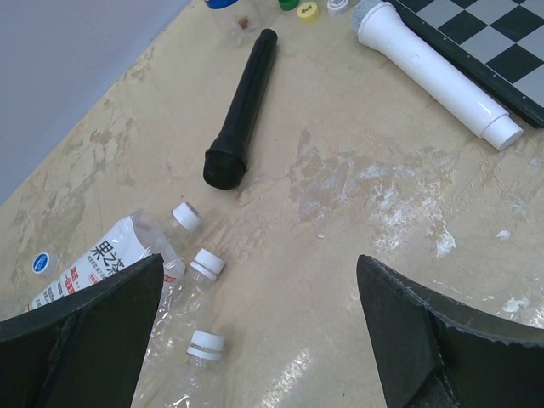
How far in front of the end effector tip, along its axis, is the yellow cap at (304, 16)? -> In the pointing direction, the distance still to close between the jaws and the yellow cap at (304, 16) is 0.417 metres.
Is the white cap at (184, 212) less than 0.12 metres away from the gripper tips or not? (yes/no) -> No.
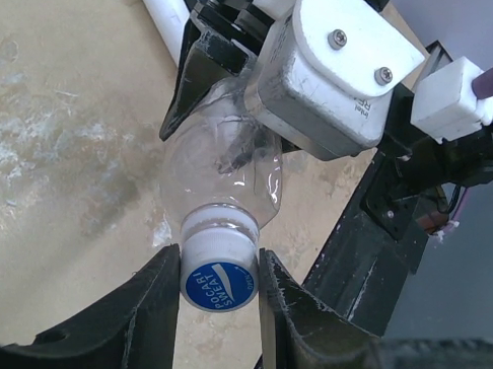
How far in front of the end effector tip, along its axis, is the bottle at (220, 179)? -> In the pointing direction, the distance still to close between the jaws and the bottle at (220, 179) is 0.034 metres.
